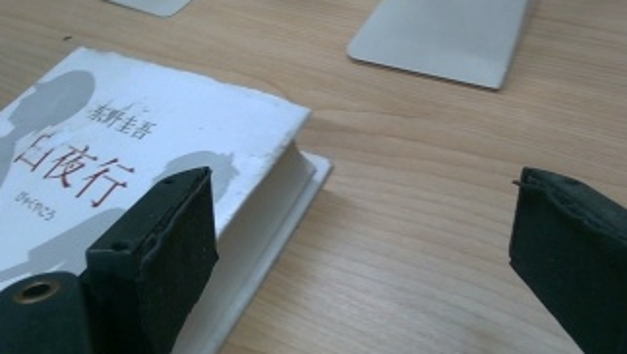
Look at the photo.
Prompt: Depth to the surface at (x=2, y=24), please.
Response: 34.5 cm

Prompt: Does this frame include the book?
Response: Yep

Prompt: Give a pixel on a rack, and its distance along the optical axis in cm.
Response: I don't see a rack.

Prompt: Along the viewing direction, how far away is the surface at (x=357, y=347)?
Response: 14.3 cm

Prompt: Do you see a can anywhere?
Response: Nope

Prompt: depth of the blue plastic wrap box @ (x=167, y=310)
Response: I can't tell, because I don't see any blue plastic wrap box.

